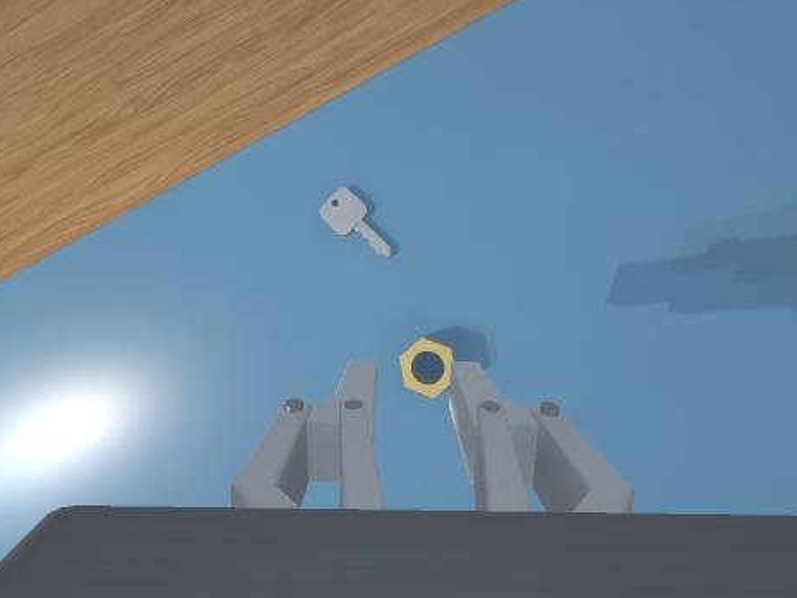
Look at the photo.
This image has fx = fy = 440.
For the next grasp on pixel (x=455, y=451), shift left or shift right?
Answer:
Right, no doubt.
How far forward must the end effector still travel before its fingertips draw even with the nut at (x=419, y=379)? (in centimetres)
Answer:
The nut at (x=419, y=379) is 6.6 cm ahead.
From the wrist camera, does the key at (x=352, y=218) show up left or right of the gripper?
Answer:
Looks like left.
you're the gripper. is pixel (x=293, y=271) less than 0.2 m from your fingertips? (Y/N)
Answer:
Y
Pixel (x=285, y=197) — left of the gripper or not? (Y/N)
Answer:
Y
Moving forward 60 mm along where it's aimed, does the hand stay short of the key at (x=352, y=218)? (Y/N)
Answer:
Y
